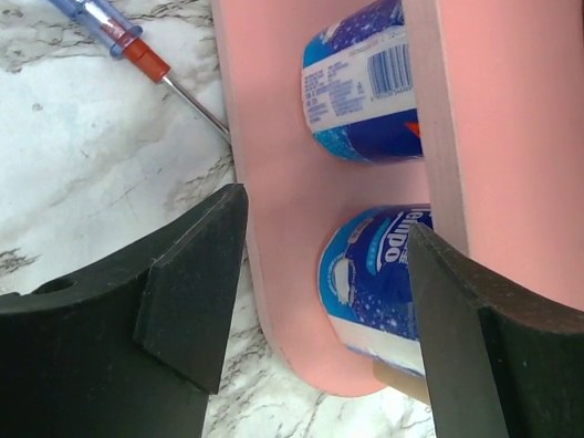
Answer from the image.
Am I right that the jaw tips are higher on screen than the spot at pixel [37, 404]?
Yes.
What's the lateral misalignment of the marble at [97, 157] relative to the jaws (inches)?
That's 5.3 in left.
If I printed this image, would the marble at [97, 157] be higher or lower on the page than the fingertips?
The marble at [97, 157] is higher in the image.
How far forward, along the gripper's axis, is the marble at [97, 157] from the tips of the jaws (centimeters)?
Around 8.8 cm forward.
